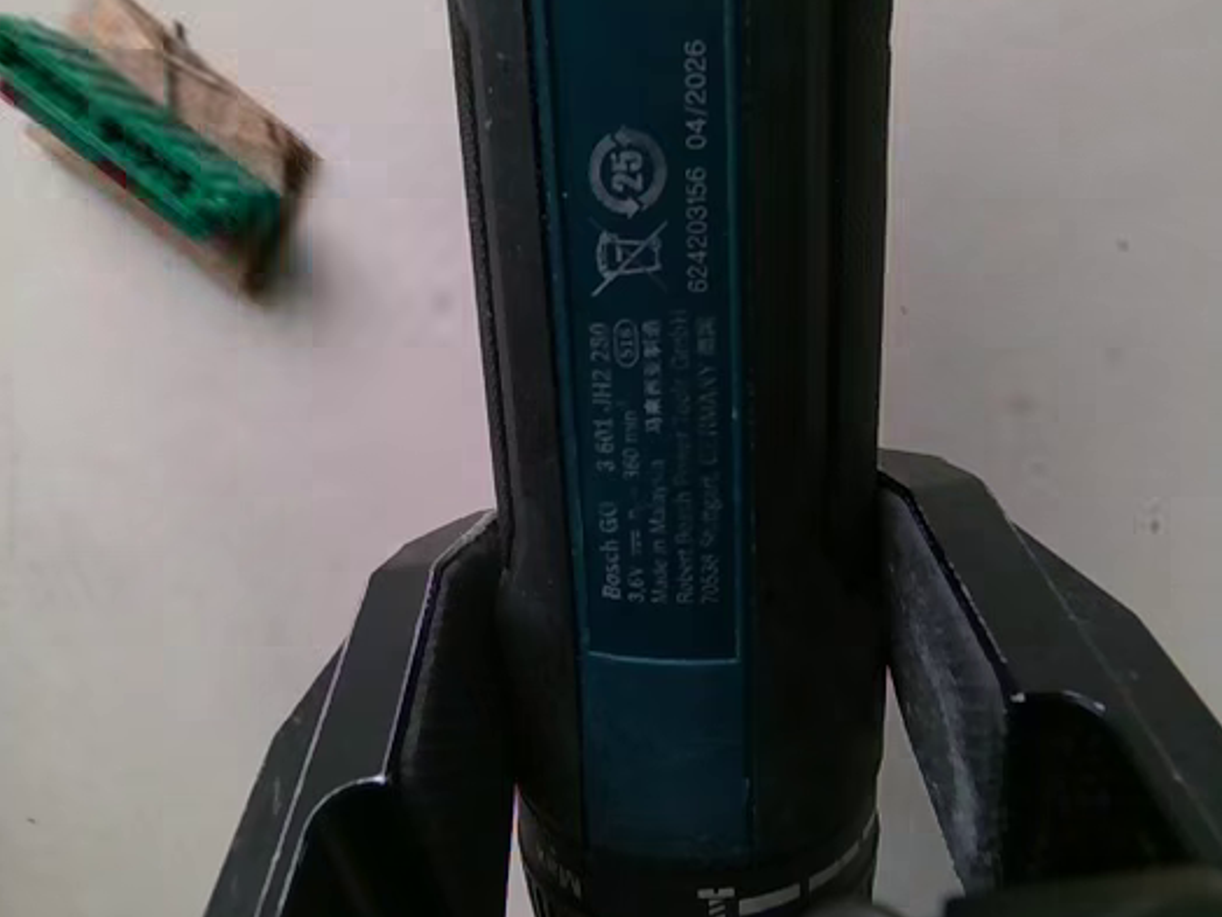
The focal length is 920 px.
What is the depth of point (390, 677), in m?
0.070
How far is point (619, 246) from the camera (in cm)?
6.6
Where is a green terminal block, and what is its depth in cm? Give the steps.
Location: (68, 92)
Endpoints: (101, 168), (151, 101)
Apparent size = sqrt((151 - 101)**2 + (168 - 101)**2) = 84 px
Actual size ~ 1.3 cm
Depth = focal length * actual size / apparent size = 920 * 1.3 / 84 = 14.2 cm
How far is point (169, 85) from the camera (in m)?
0.141
